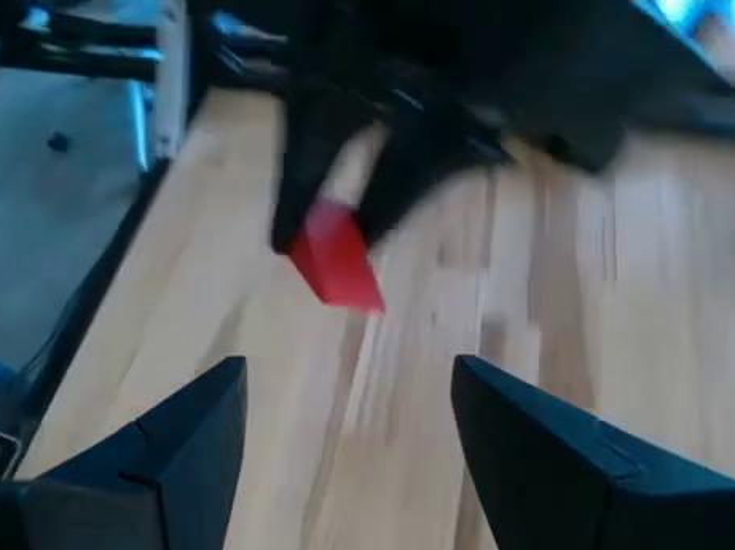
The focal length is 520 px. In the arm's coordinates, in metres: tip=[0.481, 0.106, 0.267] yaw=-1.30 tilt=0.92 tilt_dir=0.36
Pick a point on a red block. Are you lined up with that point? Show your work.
Red block: pixel (330, 247)
Going straight down, the gripper lands at: (371, 537)
Error right in the picture ≈ -0.008 m
Error up in the picture ≈ 0.079 m
Picture right, in the arm's axes = (cos(yaw), sin(yaw)) = (cos(-1.30), sin(-1.30)) = (0.267, -0.964)
Picture up, in the arm's axes = (-sin(yaw), cos(yaw)) = (0.964, 0.267)
Move = error right × picture right + error up × picture up = -0.008 × (0.267, -0.964) + 0.079 × (0.964, 0.267) = (0.074, 0.029) m
Target = tip + move = (0.481, 0.106) + (0.074, 0.029) = (0.555, 0.135) m
Length of the move = √(0.074² + 0.029²) = 0.079 m
Lined up (within 0.02 m)? 0.079 ≥ 0.02, so no
